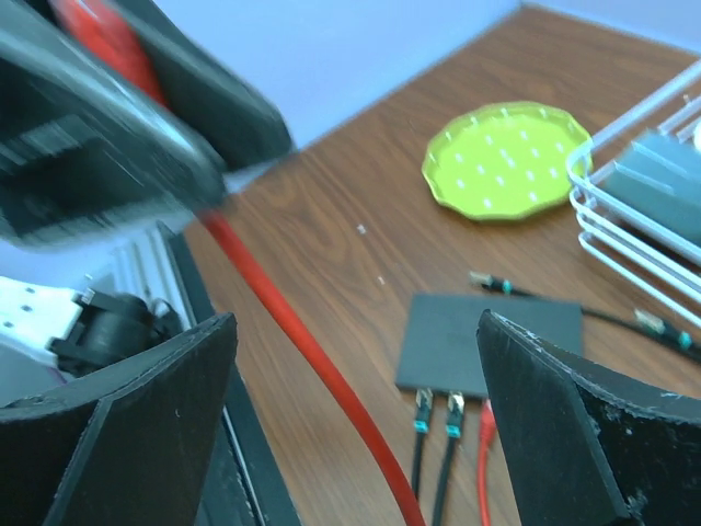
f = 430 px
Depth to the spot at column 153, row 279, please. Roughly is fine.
25 inches
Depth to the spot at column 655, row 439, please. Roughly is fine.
2 inches
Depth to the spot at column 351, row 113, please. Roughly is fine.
28 inches
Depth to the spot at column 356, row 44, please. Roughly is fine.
26 inches
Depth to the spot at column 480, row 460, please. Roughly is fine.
14 inches
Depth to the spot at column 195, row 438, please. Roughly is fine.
4 inches
